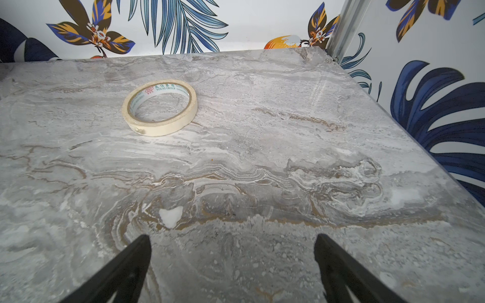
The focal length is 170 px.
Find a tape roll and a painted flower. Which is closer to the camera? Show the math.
Tape roll: at (162, 127), depth ≈ 20.5 cm
Painted flower: at (85, 33), depth ≈ 33.1 cm
Depths: 20.5 < 33.1
Closer to the camera: tape roll
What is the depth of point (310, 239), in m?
0.14
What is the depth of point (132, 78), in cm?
28.8
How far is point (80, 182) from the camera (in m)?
0.17
